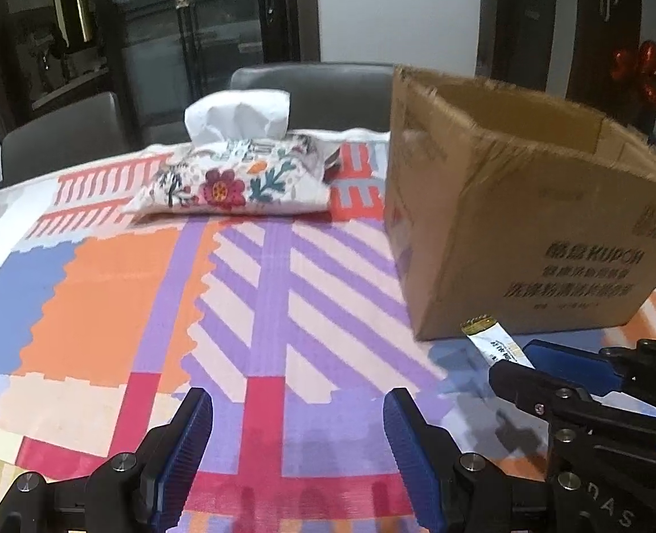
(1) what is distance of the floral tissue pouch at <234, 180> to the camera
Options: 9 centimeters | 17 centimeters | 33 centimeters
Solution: 33 centimeters
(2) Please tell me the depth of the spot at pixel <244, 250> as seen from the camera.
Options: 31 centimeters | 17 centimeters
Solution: 31 centimeters
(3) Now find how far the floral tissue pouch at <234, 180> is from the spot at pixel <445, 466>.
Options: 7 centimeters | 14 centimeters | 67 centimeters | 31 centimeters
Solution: 31 centimeters
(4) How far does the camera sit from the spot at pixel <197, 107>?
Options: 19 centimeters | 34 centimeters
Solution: 34 centimeters
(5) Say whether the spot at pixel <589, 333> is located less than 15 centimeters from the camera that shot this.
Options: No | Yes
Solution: No
